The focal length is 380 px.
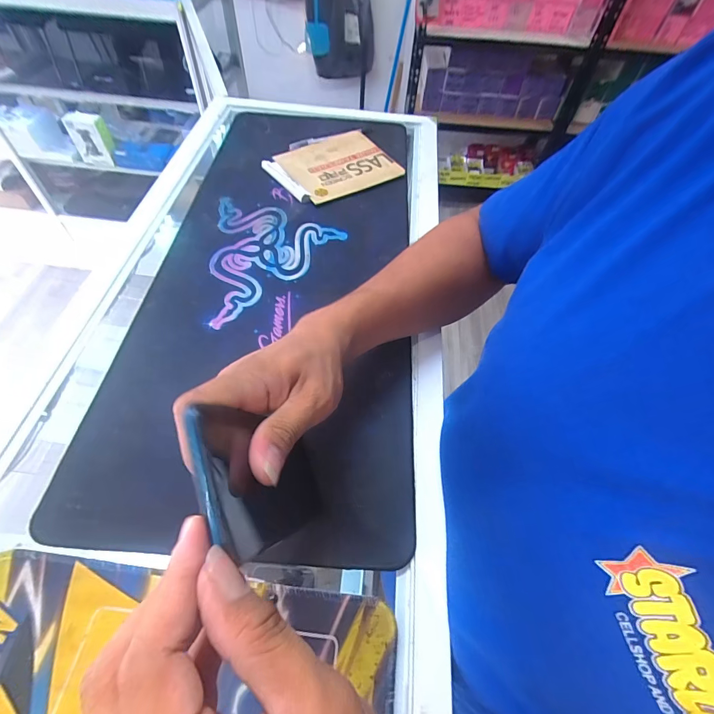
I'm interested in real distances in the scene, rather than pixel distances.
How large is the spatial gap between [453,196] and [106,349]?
2.107 metres

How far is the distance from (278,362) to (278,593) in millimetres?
172

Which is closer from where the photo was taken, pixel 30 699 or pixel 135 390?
pixel 30 699

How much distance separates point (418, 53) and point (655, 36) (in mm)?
1173

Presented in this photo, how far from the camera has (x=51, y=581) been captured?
27.5cm

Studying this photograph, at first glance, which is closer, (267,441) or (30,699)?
(267,441)

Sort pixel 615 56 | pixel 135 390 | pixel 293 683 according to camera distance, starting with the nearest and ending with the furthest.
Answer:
pixel 293 683 < pixel 135 390 < pixel 615 56

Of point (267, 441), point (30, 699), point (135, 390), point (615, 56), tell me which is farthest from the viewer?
point (615, 56)

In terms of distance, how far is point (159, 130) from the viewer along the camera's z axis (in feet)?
6.260

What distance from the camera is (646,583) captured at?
147 millimetres

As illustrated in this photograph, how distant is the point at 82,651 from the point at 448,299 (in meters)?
0.390

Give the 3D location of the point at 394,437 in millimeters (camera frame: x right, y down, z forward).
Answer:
(34, 73, 348)

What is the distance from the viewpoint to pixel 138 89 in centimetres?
217.9

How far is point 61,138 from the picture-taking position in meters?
1.608

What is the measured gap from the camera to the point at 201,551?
146mm

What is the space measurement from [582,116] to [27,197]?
2705 millimetres

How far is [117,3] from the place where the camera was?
5.073ft

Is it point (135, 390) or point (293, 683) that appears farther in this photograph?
point (135, 390)

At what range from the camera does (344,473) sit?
12.75 inches

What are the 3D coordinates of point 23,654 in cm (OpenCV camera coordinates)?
(-21.8, 19.5, 25.0)

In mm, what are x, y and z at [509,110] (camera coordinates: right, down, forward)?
(789, -1278, 1983)

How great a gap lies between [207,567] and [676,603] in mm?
172

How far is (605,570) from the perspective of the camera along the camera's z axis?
0.520ft
